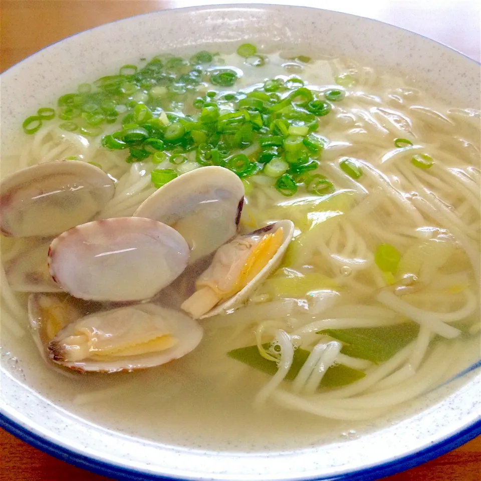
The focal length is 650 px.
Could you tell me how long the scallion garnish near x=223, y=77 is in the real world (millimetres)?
Roughly 11mm.
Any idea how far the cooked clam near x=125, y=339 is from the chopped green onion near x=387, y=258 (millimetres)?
Around 79mm, point to point.
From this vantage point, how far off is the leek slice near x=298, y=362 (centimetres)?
It's 16.8cm away.
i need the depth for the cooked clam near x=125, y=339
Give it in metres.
Roughly 0.160m from the viewpoint.
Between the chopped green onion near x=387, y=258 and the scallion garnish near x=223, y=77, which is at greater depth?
The farther one is the scallion garnish.
